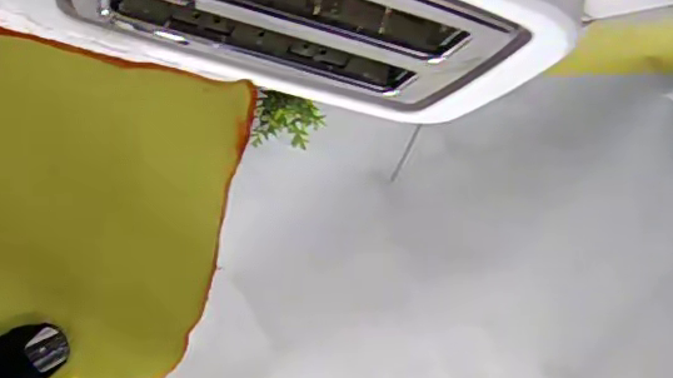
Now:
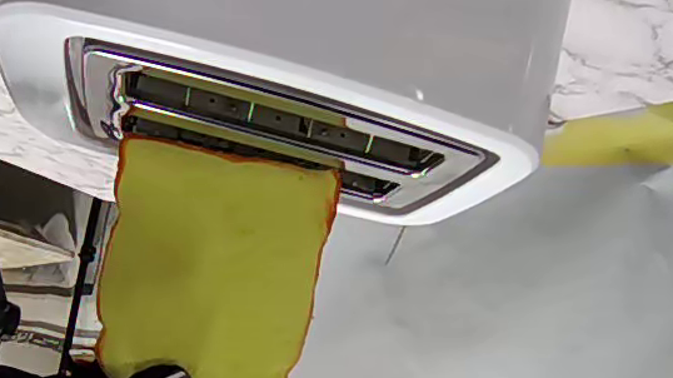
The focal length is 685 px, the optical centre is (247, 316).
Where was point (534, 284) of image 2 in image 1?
[545, 203]
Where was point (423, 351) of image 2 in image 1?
[426, 271]
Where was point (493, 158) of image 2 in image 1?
[526, 35]
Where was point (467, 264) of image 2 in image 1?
[475, 182]
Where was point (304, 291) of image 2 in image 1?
moved
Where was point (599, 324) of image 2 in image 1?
[610, 245]
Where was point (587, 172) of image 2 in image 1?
[607, 83]
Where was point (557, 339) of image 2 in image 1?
[565, 261]
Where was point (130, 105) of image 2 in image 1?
out of view
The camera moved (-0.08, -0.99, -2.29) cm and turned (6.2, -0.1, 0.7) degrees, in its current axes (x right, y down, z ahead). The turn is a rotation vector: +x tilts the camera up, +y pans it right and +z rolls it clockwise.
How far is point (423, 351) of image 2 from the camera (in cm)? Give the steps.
Match in image 1: (426, 271)
Lens distortion: small
With the camera's turn undone = (426, 271) rotated by (-6.2, 0.1, -0.7) degrees = (427, 343)
Shift in y = 343 - 351 = -8 px, too small to triangulate
Estimated depth ≈ 87.6 cm
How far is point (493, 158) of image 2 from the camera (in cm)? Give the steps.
Match in image 1: (526, 35)
Lens distortion: small
With the camera's turn undone = (526, 35) rotated by (-6.2, 0.1, -0.7) degrees = (514, 115)
Shift in y = 115 - 158 = -43 px
Pixels from centre = 115 - 316 = -201 px
Depth = (focal length · move down - pixels from centre · move ahead) / shift = (685 · (-0.99) - (-201) · (-2.29)) / (-43) = (-678.15 - 460.29) / (-43) = -1138.44 / (-43) = 26.5 cm
